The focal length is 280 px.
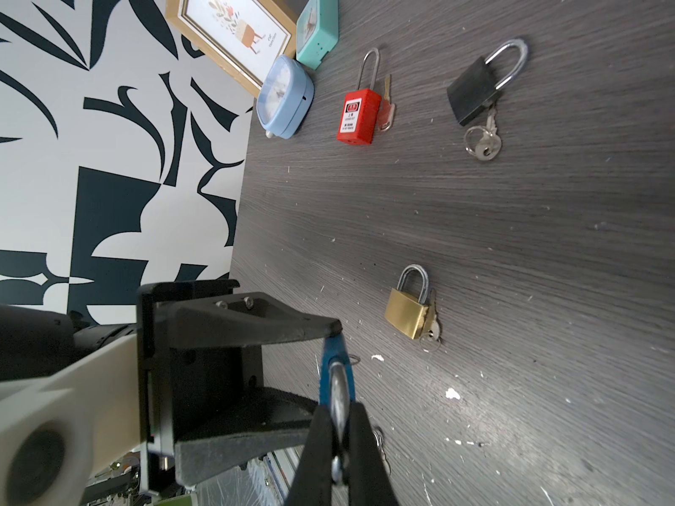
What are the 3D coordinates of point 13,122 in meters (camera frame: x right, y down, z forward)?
(-0.559, -0.213, 0.497)

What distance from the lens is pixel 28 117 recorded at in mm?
506

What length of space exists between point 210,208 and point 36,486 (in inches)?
26.36

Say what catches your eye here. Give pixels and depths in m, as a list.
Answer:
- red padlock (358, 116): 0.282 m
- black padlock (476, 94): 0.191 m

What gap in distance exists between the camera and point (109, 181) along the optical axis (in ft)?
1.92

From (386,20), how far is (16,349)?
0.38m

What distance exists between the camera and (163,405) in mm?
138

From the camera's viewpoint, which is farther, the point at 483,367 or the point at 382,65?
the point at 382,65

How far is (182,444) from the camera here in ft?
0.43

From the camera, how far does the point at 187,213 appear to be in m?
0.67

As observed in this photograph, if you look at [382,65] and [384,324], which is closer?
[384,324]

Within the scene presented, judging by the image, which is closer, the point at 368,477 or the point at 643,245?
the point at 368,477

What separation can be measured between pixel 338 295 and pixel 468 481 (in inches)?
7.32

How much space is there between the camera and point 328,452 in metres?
0.07

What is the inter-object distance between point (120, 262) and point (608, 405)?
77.4 centimetres

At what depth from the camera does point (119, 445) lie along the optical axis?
0.13 m

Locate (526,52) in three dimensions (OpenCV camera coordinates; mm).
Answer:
(115, -114, 172)

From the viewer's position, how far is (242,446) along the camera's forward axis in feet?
0.43
